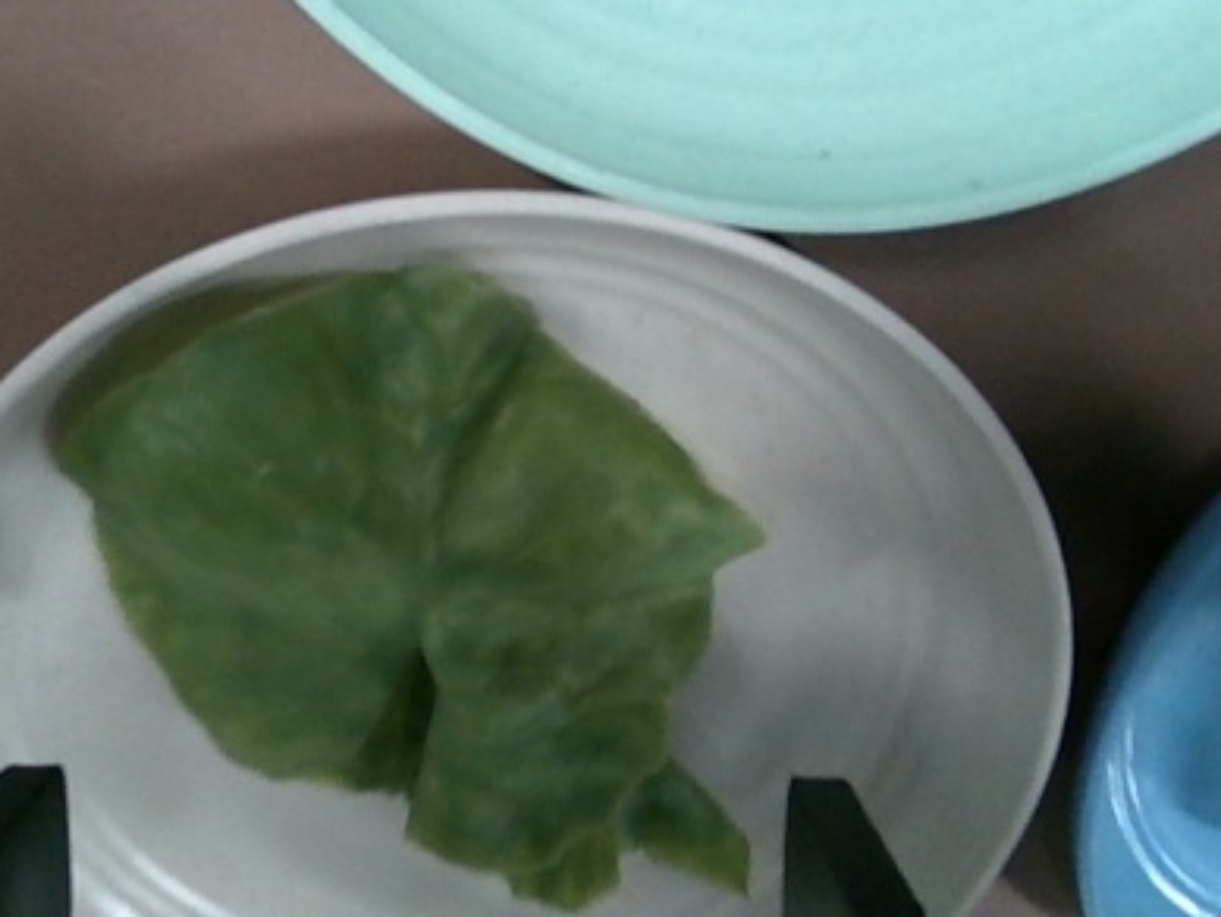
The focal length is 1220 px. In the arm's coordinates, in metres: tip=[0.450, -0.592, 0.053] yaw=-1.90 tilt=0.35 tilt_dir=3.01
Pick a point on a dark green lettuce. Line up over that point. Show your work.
Dark green lettuce: pixel (400, 566)
Where the gripper would land: (424, 678)
Gap right in the image ≈ -0.003 m
Gap up in the image ≈ 0.020 m
Image right, in the arm's axes = (cos(yaw), sin(yaw)) = (cos(-1.90), sin(-1.90)) = (-0.323, -0.946)
Image up, in the arm's axes = (-sin(yaw), cos(yaw)) = (0.946, -0.323)
Move = gap right × image right + gap up × image up = -0.003 × (-0.323, -0.946) + 0.020 × (0.946, -0.323) = (0.020, -0.004) m
New position = tip + move = (0.450, -0.592) + (0.020, -0.004) = (0.470, -0.596) m
Distance to move = √(0.020² + (-0.004)²) = 0.02040 m
Lined up before the move (within 0.02 m)? 0.02040 ≥ 0.02, so no
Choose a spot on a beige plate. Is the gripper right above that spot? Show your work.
Beige plate: pixel (908, 548)
Where the gripper would land: (424, 678)
Gap right in the image ≈ 0.083 m
Gap up in the image ≈ 0.009 m
Image right, in the arm's axes = (cos(yaw), sin(yaw)) = (cos(-1.90), sin(-1.90)) = (-0.323, -0.946)
Image up, in the arm's axes = (-sin(yaw), cos(yaw)) = (0.946, -0.323)
Move = gap right × image right + gap up × image up = 0.083 × (-0.323, -0.946) + 0.009 × (0.946, -0.323) = (-0.018, -0.081) m
New position = tip + move = (0.450, -0.592) + (-0.018, -0.081) = (0.432, -0.673) m
Distance to move = √((-0.018)² + (-0.081)²) = 0.083 m
Lined up (within 0.02 m)? 0.083 ≥ 0.02, so no
